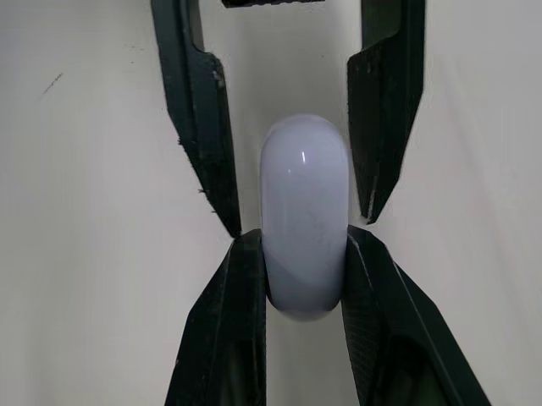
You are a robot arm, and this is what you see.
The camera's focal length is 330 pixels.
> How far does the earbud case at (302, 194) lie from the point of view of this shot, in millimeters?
73 mm.
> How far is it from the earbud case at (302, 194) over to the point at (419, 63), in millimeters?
43 mm.
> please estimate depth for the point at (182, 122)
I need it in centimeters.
8.0 cm.
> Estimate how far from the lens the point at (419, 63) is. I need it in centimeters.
7.9 cm.
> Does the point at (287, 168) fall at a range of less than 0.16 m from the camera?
Yes.
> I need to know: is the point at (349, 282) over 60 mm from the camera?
Yes.
